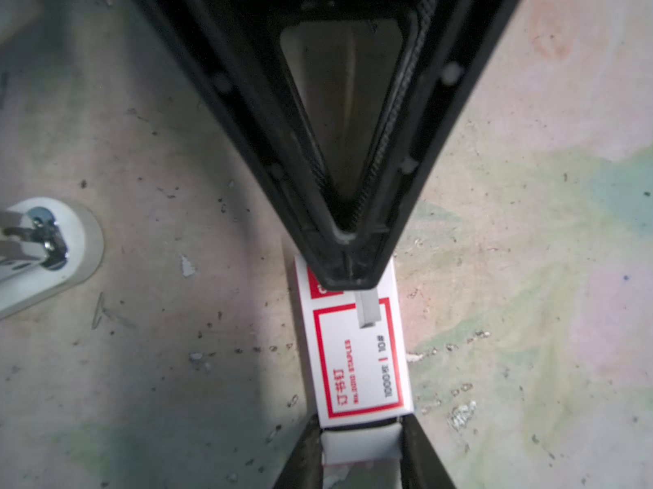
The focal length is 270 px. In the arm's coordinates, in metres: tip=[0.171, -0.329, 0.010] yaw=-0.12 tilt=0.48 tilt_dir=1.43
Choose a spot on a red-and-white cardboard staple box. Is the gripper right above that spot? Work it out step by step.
Red-and-white cardboard staple box: pixel (360, 364)
Where the gripper would land: (357, 425)
Error right in the image ≈ 0.001 m
Error up in the image ≈ 0.022 m
Image right, in the arm's axes = (cos(yaw), sin(yaw)) = (cos(-0.12), sin(-0.12)) = (0.993, -0.120)
Image up, in the arm's axes = (-sin(yaw), cos(yaw)) = (0.120, 0.993)
Move = error right * image right + error up * image up = 0.001 * (0.993, -0.120) + 0.022 * (0.120, 0.993) = (0.004, 0.022) m
Target = tip + move = (0.171, -0.329) + (0.004, 0.022) = (0.175, -0.307) m
Length of the move = sqrt(0.004^2 + 0.022^2) = 0.022 m
Lined up (within 0.02 m)? 0.022 >= 0.02, so no
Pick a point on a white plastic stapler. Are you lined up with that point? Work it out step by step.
White plastic stapler: pixel (43, 249)
Where the gripper would land: (357, 425)
Error right in the image ≈ -0.098 m
Error up in the image ≈ 0.056 m
Image right, in the arm's axes = (cos(yaw), sin(yaw)) = (cos(-0.12), sin(-0.12)) = (0.993, -0.120)
Image up, in the arm's axes = (-sin(yaw), cos(yaw)) = (0.120, 0.993)
Move = error right * image right + error up * image up = -0.098 * (0.993, -0.120) + 0.056 * (0.120, 0.993) = (-0.091, 0.067) m
Target = tip + move = (0.171, -0.329) + (-0.091, 0.067) = (0.080, -0.262) m
Length of the move = sqrt((-0.091)^2 + 0.067^2) = 0.113 m
Lined up (within 0.02 m)? 0.113 >= 0.02, so no
